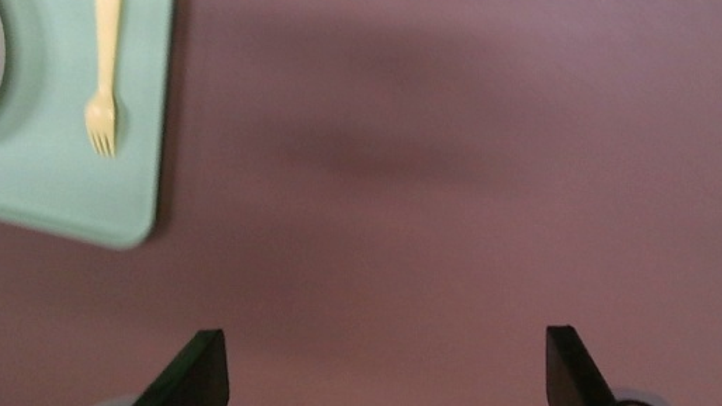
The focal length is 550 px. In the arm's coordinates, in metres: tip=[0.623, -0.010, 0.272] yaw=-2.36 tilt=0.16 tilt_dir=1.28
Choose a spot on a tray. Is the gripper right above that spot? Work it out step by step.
Tray: at (55, 180)
Where the gripper would land: (455, 149)
Gap right in the picture ≈ -0.353 m
Gap up in the picture ≈ -0.036 m
Picture right, in the arm's axes = (cos(yaw), sin(yaw)) = (cos(-2.36), sin(-2.36)) = (-0.710, -0.704)
Picture up, in the arm's axes = (-sin(yaw), cos(yaw)) = (0.704, -0.710)
Move = gap right × picture right + gap up × picture up = -0.353 × (-0.710, -0.704) + (-0.036) × (0.704, -0.710) = (0.225, 0.274) m
Goal = tip + move = (0.623, -0.010) + (0.225, 0.274) = (0.848, 0.264) m
Length of the move = √(0.225² + 0.274²) = 0.355 m
Lined up (within 0.02 m)? 0.355 ≥ 0.02, so no
